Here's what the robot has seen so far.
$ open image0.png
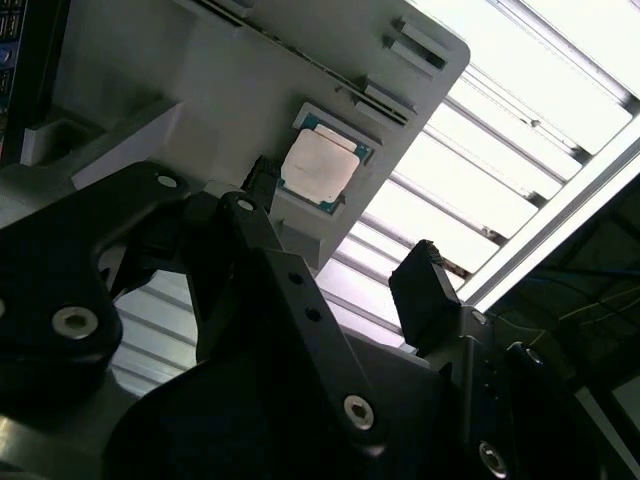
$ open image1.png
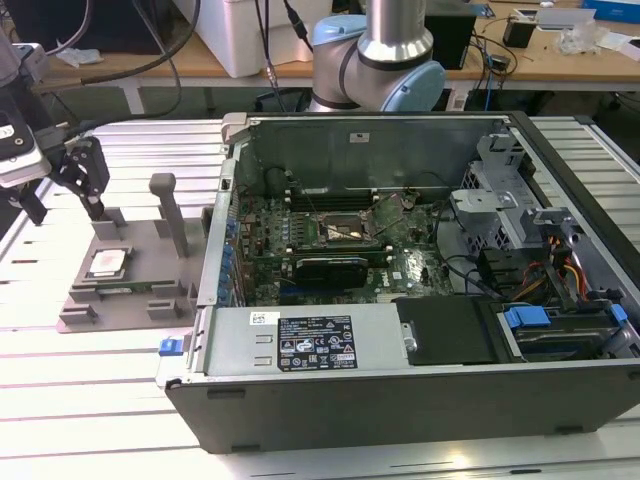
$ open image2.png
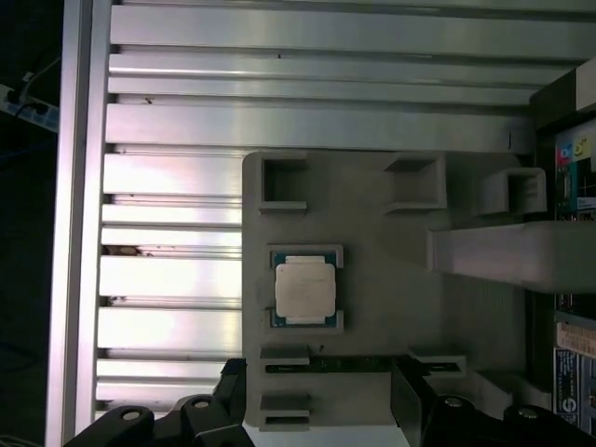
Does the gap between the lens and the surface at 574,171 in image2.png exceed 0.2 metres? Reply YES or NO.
YES
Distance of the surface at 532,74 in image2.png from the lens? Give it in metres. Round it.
0.29 metres
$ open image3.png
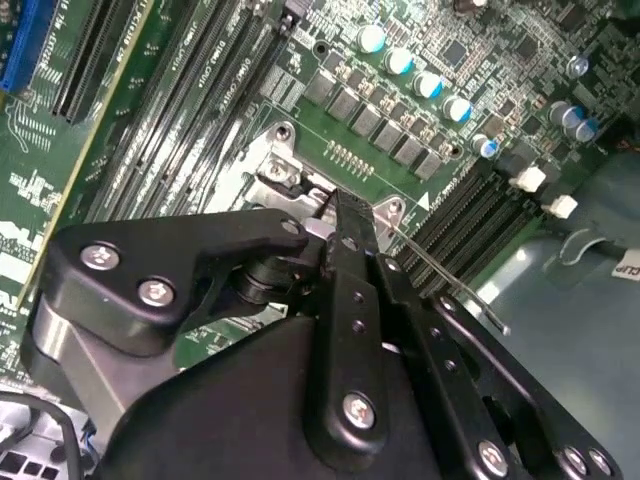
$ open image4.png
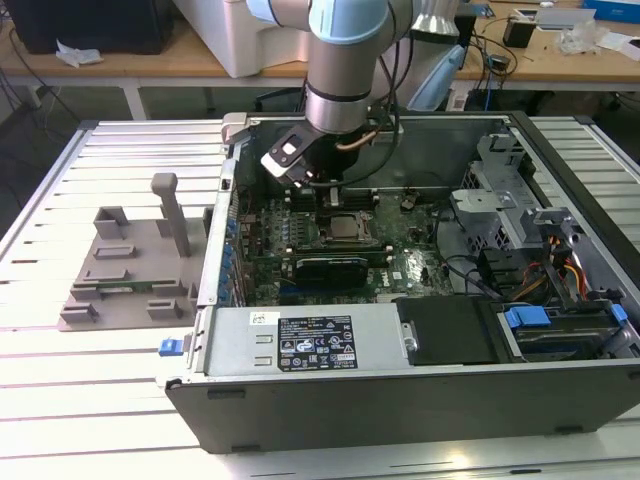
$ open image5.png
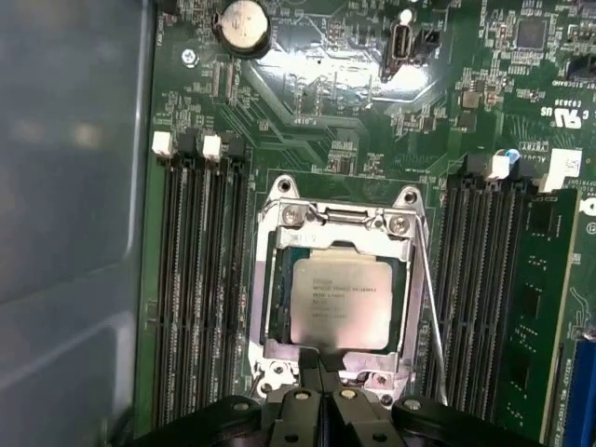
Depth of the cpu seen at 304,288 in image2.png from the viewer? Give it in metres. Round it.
0.26 metres
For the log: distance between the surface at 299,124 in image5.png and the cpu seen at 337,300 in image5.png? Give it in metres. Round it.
0.08 metres
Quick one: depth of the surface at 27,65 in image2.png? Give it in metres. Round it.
1.11 metres
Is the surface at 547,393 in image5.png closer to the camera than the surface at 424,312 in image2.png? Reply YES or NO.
YES
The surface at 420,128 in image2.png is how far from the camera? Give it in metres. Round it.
0.29 metres
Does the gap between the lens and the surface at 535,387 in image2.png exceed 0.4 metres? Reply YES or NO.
NO
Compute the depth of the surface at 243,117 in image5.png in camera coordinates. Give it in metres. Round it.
0.16 metres
